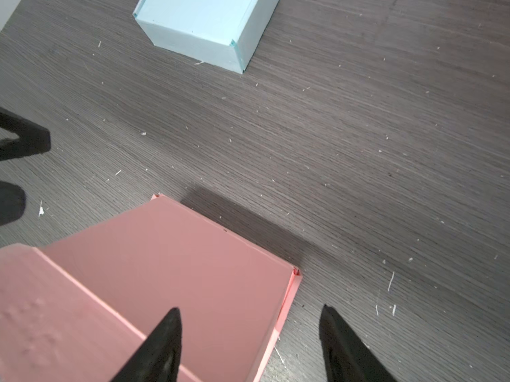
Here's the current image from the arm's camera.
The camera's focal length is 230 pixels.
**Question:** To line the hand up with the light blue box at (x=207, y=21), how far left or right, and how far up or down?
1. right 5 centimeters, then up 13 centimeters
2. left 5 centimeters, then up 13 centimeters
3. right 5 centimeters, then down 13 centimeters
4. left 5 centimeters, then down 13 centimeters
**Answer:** 2

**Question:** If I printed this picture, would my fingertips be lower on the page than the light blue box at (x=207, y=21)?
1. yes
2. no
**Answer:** 1

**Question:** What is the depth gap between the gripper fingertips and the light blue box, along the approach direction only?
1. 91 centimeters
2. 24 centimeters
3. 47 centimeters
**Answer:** 2

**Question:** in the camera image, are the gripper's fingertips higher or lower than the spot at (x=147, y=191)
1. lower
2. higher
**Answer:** 1

